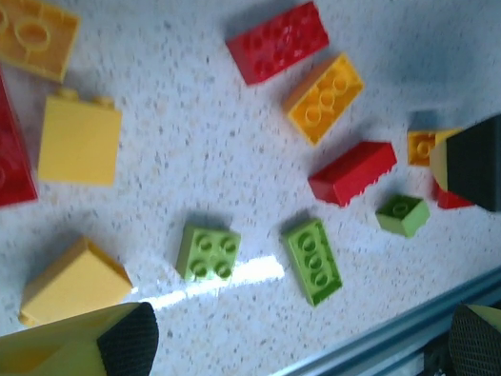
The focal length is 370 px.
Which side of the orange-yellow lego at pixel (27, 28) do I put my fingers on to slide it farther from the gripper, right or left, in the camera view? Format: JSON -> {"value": "right"}
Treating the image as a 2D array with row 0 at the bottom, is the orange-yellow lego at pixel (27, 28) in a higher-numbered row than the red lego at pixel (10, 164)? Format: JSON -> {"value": "yes"}
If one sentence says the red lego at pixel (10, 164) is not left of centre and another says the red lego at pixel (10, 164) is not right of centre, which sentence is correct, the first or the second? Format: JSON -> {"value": "the second"}
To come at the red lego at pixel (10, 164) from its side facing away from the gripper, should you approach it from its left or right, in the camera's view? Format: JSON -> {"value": "left"}
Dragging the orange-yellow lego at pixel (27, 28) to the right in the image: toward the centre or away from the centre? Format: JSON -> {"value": "toward the centre"}
